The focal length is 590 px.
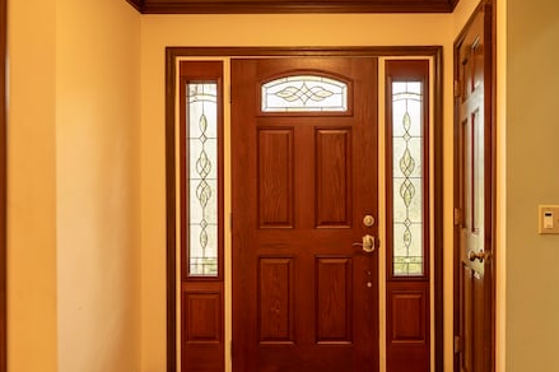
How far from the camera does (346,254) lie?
3947 millimetres

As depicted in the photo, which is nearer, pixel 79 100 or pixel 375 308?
pixel 79 100

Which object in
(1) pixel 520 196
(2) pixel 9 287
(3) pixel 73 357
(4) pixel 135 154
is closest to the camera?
(2) pixel 9 287

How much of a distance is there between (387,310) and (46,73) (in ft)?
10.8

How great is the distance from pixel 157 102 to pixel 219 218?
879 mm

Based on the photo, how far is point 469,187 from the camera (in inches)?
131

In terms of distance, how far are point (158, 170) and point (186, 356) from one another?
1.26 metres

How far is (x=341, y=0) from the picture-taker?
3.92m

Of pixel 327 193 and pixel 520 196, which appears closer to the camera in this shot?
pixel 520 196

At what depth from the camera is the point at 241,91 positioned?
395 cm

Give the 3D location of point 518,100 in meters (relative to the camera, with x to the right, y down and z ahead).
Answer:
(0.97, -0.35, 2.45)

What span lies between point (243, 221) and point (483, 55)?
185 centimetres

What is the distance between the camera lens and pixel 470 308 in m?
3.25

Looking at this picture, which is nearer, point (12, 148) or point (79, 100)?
point (12, 148)

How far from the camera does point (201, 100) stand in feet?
13.1

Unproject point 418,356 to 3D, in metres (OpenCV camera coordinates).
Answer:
(0.91, 1.12, 3.94)

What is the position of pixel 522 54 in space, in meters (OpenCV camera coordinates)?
(0.98, -0.53, 2.45)

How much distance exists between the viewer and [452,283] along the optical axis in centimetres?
385

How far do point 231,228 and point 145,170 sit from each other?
0.70 meters

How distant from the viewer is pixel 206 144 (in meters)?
3.97

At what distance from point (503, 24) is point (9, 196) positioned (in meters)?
2.23

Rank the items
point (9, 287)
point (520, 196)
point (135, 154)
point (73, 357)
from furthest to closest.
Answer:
point (135, 154) > point (73, 357) > point (520, 196) > point (9, 287)

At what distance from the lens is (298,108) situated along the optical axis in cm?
397
